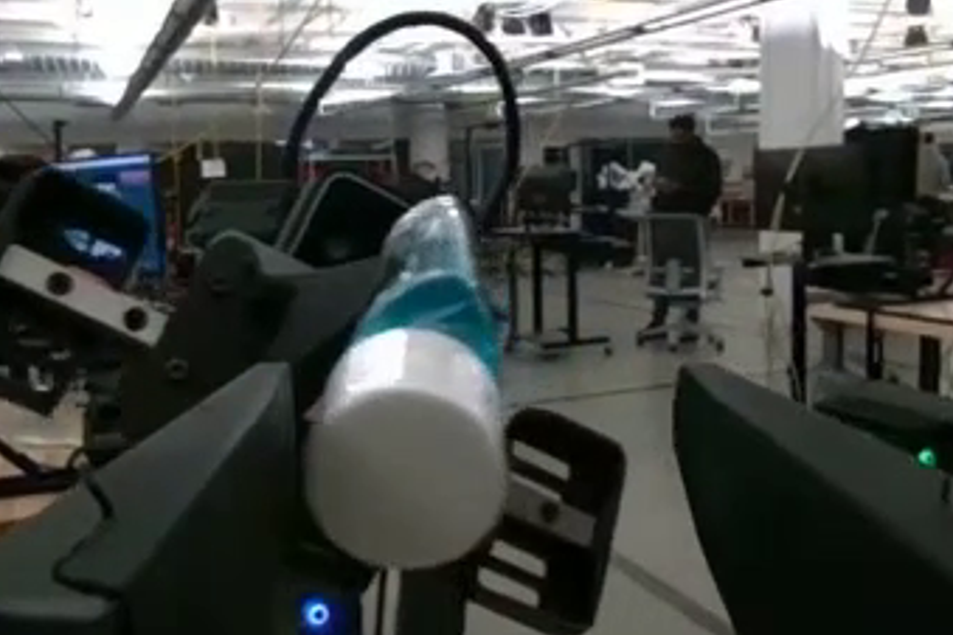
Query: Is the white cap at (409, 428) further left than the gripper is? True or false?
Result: true
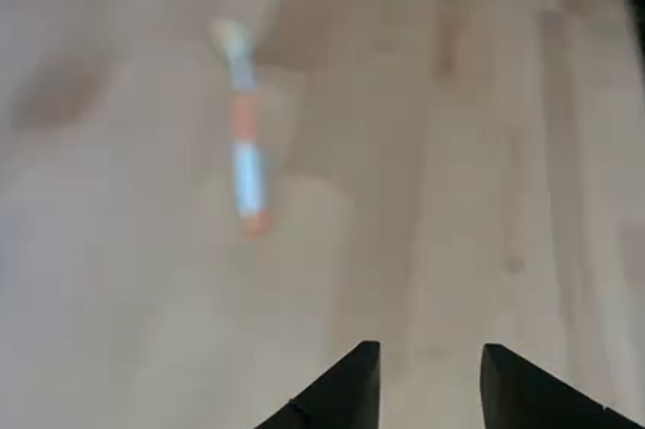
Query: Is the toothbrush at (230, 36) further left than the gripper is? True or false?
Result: true
